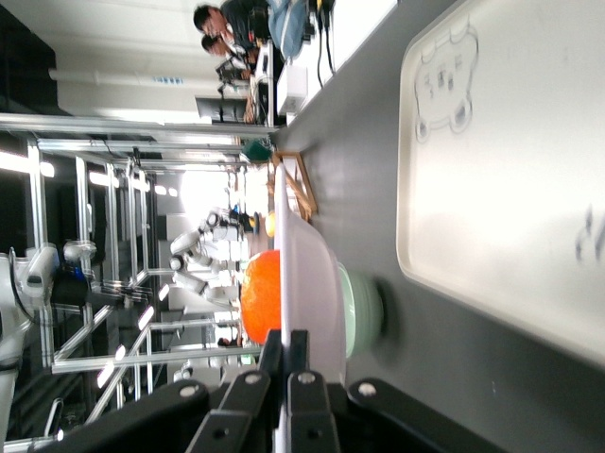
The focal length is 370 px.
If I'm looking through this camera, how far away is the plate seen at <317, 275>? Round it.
The camera is 7 in from the plate seen at <317, 275>.
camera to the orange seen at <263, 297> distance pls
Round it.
About 9 in.
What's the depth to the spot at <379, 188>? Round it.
I'd estimate 21 in.
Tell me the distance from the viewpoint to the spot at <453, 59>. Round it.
Estimated at 14 in.
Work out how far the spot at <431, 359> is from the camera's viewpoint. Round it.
Roughly 16 in.
